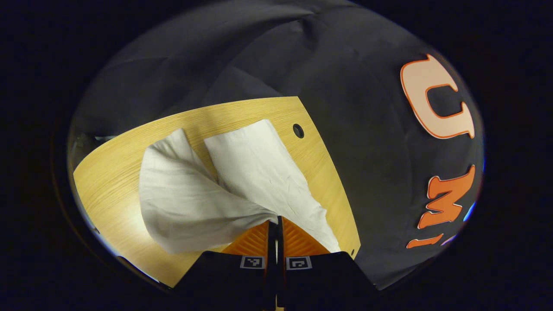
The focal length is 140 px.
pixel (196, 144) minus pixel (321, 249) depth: 0.134 m
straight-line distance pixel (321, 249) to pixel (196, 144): 0.238 m
